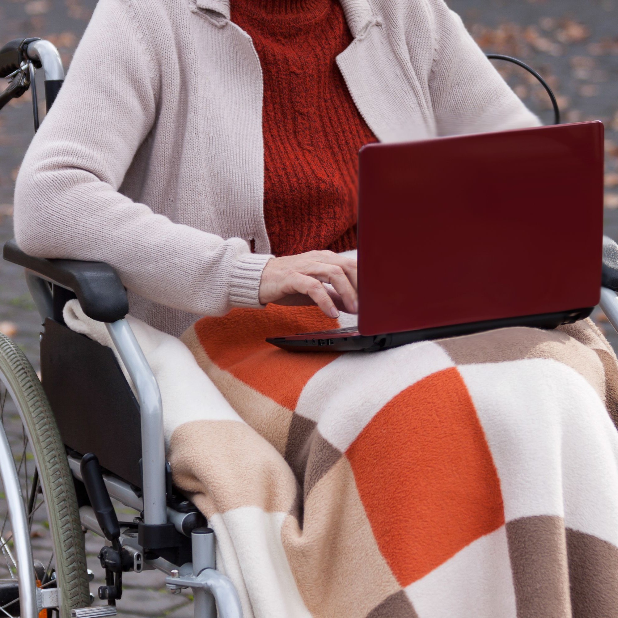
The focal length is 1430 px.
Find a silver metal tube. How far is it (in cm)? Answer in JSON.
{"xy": [148, 419], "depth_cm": 181.6}
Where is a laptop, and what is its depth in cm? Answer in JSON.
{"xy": [474, 235], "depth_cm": 169.3}
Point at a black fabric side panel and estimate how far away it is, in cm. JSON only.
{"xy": [91, 400], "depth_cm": 202.7}
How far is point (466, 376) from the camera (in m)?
1.714
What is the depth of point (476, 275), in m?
1.713
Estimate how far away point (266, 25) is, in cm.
224.5
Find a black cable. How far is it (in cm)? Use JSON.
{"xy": [536, 76], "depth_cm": 238.9}
